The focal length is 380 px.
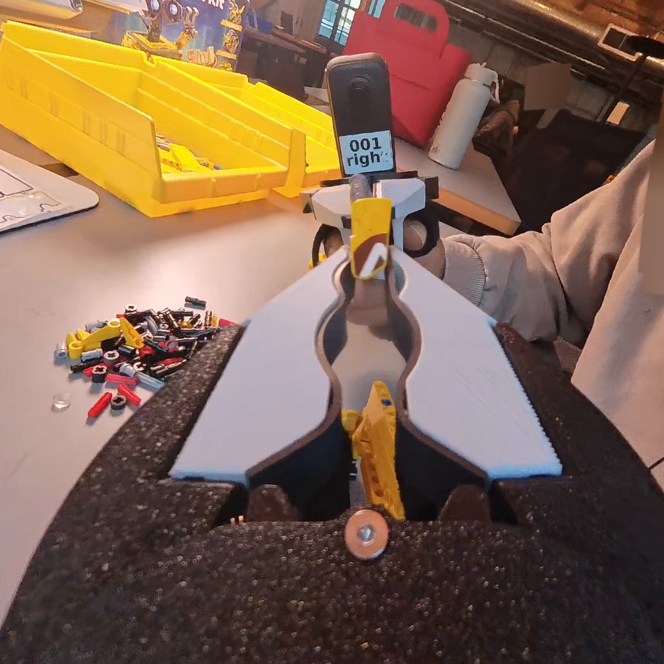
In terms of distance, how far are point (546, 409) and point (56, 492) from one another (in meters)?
0.217

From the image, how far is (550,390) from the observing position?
75 mm

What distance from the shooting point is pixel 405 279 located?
11.3 cm

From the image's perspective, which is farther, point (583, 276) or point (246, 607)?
point (583, 276)

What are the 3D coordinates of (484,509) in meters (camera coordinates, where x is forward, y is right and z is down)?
(0.059, 0.024, 0.026)

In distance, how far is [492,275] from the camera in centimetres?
37.7

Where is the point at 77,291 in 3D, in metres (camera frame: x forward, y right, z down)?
(0.302, -0.181, -0.033)

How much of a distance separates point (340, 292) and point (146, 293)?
0.855 feet

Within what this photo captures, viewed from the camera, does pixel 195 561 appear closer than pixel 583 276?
Yes

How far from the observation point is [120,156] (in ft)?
1.255

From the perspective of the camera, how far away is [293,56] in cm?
344.1

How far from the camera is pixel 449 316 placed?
9.7cm

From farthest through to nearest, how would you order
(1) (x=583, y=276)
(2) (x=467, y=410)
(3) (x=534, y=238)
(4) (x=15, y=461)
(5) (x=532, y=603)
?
(3) (x=534, y=238), (1) (x=583, y=276), (4) (x=15, y=461), (2) (x=467, y=410), (5) (x=532, y=603)

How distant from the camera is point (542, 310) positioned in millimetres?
397

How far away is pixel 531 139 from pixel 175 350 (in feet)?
4.990

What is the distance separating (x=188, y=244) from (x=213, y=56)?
0.476 metres

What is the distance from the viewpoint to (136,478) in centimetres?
7.0

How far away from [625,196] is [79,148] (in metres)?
0.550

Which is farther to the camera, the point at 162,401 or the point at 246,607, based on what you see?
the point at 162,401

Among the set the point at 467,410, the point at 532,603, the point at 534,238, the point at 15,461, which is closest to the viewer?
the point at 532,603

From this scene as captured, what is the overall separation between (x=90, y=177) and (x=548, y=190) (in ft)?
3.959

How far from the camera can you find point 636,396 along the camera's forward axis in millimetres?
265

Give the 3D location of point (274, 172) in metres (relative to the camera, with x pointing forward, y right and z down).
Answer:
(0.494, -0.072, -0.211)
